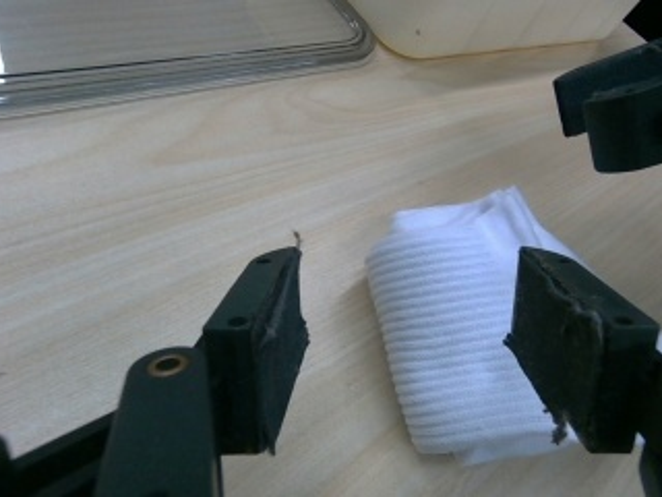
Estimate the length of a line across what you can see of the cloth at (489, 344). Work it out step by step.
Actual size ~ 9.5 cm
Opposite edges: (459, 205), (514, 456)
Apparent size = sqrt((514 - 459)**2 + (456 - 205)**2) = 257 px
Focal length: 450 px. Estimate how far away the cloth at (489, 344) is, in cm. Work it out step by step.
Distance = focal length * actual size / apparent size = 450 * 9.5 / 257 = 16.6 cm
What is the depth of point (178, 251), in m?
0.161
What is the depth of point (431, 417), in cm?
14.7
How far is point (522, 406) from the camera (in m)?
0.145
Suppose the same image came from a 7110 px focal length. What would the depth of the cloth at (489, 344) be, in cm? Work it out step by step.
Distance = focal length * actual size / apparent size = 7110 * 9.5 / 257 = 262.8 cm
